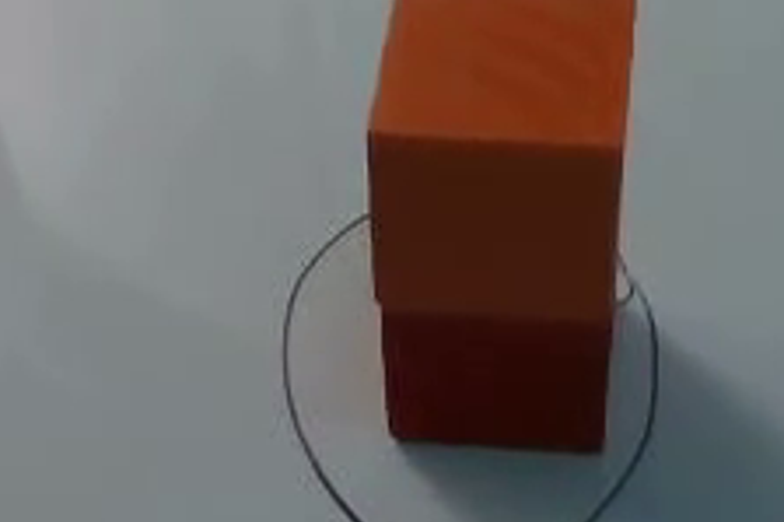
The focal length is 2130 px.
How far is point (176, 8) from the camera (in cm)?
58.0
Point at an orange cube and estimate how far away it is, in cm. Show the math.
Position in the image: (505, 148)
Edge pixels: (368, 136), (622, 154)
Apparent span = √((622 − 368)² + (154 − 136)²) = 255 px
Physical span ≈ 4.8 cm
Distance from the camera = focal length × physical span ÷ apparent span = 2130 × 4.8 ÷ 255 = 40.1 cm
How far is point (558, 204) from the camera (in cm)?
40.7
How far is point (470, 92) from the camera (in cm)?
40.4
